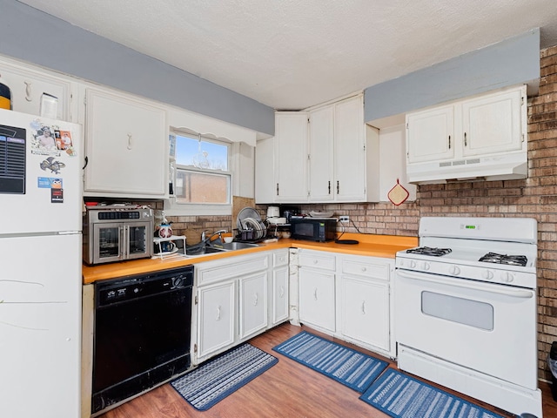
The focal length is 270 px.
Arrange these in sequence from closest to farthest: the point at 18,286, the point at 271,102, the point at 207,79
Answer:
the point at 18,286 → the point at 207,79 → the point at 271,102

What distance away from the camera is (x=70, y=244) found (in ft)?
4.73

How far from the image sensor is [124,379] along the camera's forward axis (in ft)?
5.73

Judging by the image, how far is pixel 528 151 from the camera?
6.90 ft

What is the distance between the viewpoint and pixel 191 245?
9.02ft

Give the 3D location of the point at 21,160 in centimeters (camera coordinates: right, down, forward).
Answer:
(-123, -23, 130)

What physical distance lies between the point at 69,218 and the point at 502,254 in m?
2.87

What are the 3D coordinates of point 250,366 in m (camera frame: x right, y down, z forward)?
(-0.23, 1.26, 2.17)

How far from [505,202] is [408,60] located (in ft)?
4.57

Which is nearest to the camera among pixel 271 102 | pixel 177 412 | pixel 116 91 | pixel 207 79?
pixel 177 412

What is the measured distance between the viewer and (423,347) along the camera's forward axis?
2025 mm

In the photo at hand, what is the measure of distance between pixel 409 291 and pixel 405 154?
1425 mm

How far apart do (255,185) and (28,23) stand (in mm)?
2365

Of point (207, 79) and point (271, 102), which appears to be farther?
point (271, 102)

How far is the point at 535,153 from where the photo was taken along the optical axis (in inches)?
81.7

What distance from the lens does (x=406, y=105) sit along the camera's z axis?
96.0 inches

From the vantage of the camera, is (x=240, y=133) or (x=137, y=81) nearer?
(x=137, y=81)

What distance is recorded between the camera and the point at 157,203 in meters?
2.54

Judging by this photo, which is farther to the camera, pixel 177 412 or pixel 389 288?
pixel 389 288

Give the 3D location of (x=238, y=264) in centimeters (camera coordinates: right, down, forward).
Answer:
(-35, 49, 243)

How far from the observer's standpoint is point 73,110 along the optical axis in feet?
6.06

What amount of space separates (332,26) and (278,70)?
67cm

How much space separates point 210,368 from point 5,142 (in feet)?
6.36
